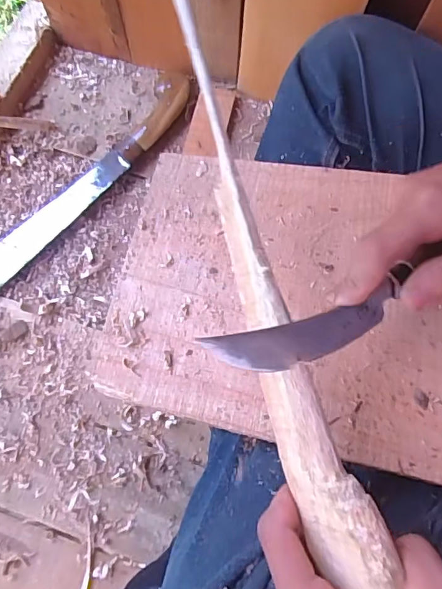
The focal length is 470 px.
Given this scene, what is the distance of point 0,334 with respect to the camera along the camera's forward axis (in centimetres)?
51.2

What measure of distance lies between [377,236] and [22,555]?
17.32 inches

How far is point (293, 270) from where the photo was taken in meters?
0.342

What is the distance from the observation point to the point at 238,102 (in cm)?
56.7

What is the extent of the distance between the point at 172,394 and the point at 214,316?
58 mm

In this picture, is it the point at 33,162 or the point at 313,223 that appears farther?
the point at 33,162

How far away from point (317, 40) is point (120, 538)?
19.09 inches

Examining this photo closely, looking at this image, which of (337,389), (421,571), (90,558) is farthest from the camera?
(90,558)

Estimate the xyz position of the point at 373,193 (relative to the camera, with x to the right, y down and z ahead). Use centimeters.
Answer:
(11.7, -7.9, 34.8)

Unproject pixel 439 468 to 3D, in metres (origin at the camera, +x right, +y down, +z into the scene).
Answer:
(0.125, 0.095, 0.294)

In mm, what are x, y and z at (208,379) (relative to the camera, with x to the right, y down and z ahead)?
(-8, 53, 330)

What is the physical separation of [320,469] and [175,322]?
144mm

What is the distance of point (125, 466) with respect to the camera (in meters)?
0.493

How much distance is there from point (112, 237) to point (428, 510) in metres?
0.391

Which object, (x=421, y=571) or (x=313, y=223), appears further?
(x=313, y=223)

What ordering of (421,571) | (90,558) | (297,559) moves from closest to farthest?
(421,571)
(297,559)
(90,558)

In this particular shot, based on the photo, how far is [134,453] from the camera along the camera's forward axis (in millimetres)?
496

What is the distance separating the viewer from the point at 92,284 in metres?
0.525

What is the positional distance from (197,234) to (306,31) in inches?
10.42

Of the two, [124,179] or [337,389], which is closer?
[337,389]

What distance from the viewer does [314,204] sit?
1.162 feet

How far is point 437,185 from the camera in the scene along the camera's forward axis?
232mm

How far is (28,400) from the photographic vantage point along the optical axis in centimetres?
50.1
